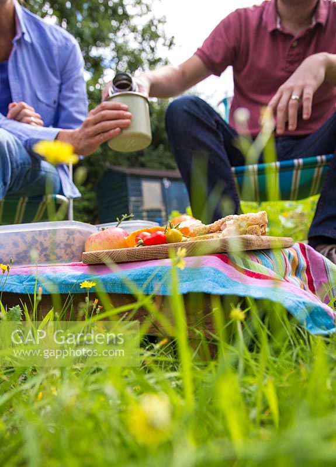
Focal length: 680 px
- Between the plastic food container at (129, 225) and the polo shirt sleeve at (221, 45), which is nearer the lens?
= plastic food container
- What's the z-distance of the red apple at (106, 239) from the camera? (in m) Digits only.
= 1.19
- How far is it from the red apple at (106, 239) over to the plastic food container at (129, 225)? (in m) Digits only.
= 0.19
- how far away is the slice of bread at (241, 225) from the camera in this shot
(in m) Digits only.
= 1.06
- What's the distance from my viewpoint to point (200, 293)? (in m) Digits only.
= 0.94
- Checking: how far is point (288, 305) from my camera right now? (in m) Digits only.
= 0.88
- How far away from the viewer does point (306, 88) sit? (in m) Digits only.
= 1.29
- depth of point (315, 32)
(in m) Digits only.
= 1.66
